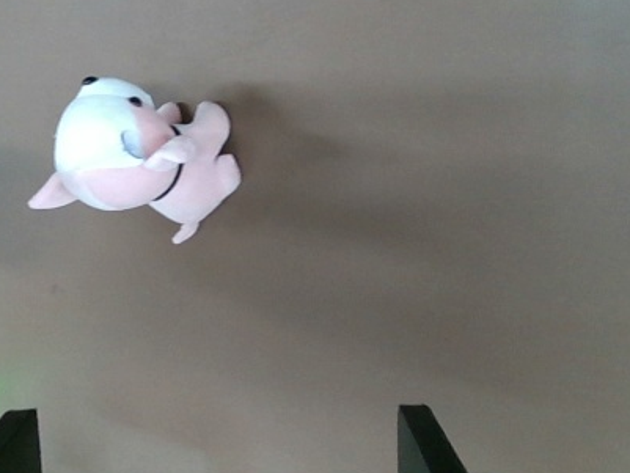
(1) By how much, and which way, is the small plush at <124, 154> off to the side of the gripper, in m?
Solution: 0.09 metres left
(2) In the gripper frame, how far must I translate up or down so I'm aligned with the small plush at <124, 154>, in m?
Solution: 0.05 metres up
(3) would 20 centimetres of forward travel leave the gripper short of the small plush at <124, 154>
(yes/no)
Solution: yes
